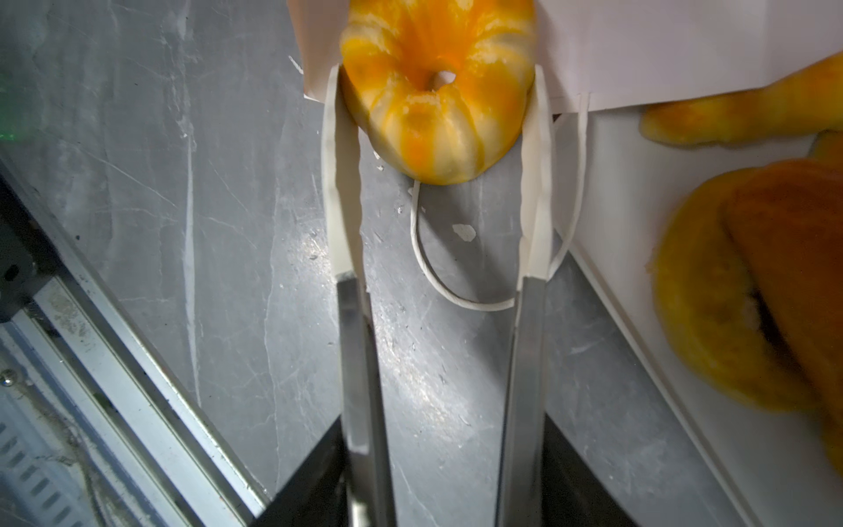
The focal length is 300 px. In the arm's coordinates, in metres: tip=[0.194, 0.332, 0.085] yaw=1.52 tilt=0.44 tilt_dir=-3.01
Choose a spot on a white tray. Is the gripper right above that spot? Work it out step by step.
White tray: at (762, 453)
Where the gripper would land: (448, 345)
Gap right in the picture: about 0.167 m
Gap up in the picture: about -0.051 m
Picture right, in the arm's axes = (cos(yaw), sin(yaw)) = (cos(1.52), sin(1.52)) = (0.051, 0.999)
Picture up, in the arm's axes = (-sin(yaw), cos(yaw)) = (-0.999, 0.051)
Move = gap right * picture right + gap up * picture up = 0.167 * (0.051, 0.999) + (-0.051) * (-0.999, 0.051) = (0.059, 0.164) m
Target = tip + move = (0.194, 0.332) + (0.059, 0.164) = (0.253, 0.496) m
Distance to move = sqrt(0.059^2 + 0.164^2) = 0.174 m
Lined up (within 0.02 m)? 0.174 >= 0.02, so no
